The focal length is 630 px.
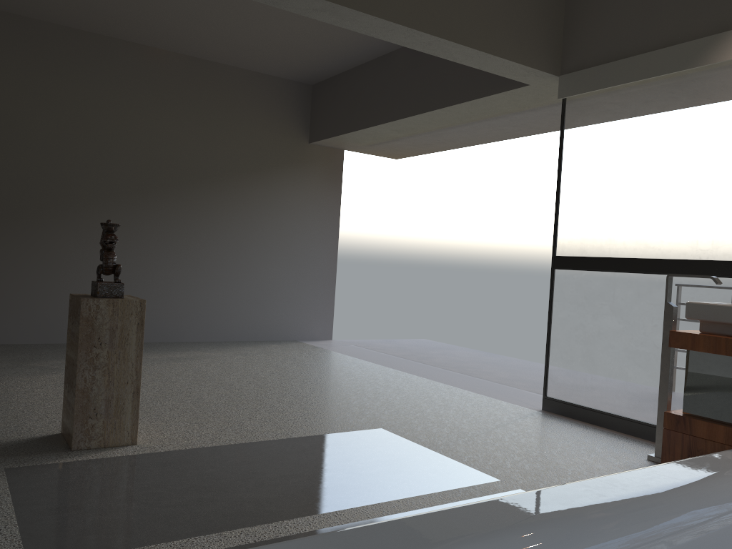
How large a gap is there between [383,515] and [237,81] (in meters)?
5.63

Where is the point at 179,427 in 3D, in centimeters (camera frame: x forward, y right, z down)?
(340, -100, 85)

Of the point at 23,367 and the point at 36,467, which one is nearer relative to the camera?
the point at 36,467

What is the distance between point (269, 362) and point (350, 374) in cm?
81

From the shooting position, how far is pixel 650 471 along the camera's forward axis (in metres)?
1.44

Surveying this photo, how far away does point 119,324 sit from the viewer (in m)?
2.98

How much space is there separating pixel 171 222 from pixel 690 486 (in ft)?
19.6

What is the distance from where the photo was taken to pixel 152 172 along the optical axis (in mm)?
6462

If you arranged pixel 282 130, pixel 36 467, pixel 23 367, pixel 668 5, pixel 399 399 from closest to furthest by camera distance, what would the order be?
pixel 36 467 < pixel 668 5 < pixel 399 399 < pixel 23 367 < pixel 282 130

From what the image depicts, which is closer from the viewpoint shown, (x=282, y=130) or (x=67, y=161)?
(x=67, y=161)

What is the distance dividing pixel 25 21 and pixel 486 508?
248 inches

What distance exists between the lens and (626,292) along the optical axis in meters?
6.43

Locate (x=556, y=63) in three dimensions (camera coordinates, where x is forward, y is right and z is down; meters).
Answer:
(4.35, 1.31, -1.40)

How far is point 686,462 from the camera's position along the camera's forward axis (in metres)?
1.54

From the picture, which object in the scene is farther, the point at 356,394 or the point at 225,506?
the point at 356,394

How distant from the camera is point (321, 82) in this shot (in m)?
7.25

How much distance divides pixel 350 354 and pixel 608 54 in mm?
3770

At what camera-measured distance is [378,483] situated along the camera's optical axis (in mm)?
2718

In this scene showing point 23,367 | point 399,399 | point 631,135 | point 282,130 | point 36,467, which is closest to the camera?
point 36,467

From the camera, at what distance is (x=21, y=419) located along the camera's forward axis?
3.36 meters

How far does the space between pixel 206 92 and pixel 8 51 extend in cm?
184

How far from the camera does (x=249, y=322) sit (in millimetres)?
7105

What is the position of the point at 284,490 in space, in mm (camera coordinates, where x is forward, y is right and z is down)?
(2571, -332, 900)
